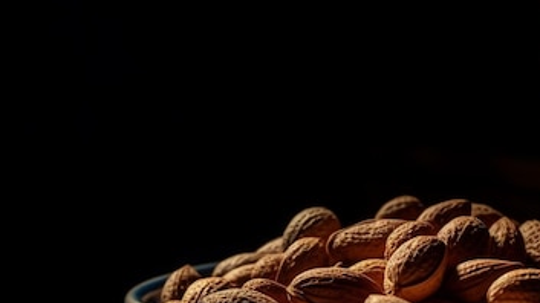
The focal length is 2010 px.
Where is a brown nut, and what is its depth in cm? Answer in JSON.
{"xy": [331, 291], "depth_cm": 64.2}
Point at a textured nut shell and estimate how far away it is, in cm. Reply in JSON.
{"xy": [534, 291], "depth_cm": 64.1}
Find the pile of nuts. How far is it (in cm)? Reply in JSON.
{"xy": [444, 273], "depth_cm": 66.3}
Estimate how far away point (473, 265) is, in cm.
65.8
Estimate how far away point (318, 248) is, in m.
0.69
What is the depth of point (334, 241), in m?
0.70
